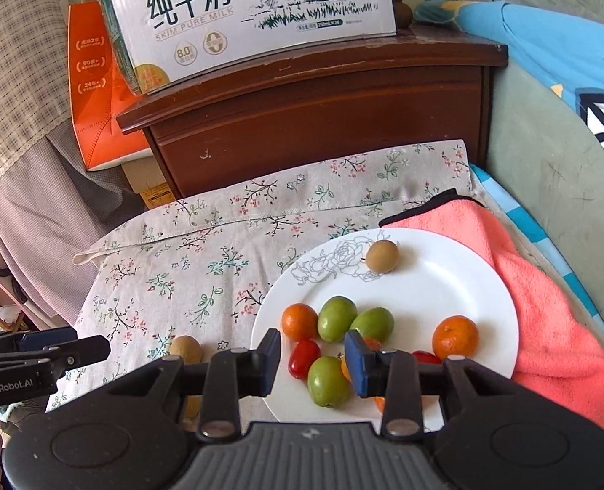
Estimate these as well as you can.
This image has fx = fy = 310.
Prompt: Which one is less deep in the scene, the spot at 455,76 or the coral towel at 545,308? Tell me briefly.
Response: The coral towel at 545,308 is nearer.

Prompt: Depth estimate for the tan longan at 381,256, please. Tell me briefly.
Response: I'd estimate 251 millimeters.

Prompt: Looking at this photo, would you say the white plate at 453,283 is nearer to the camera than the spot at 233,412? True or false?
Response: False.

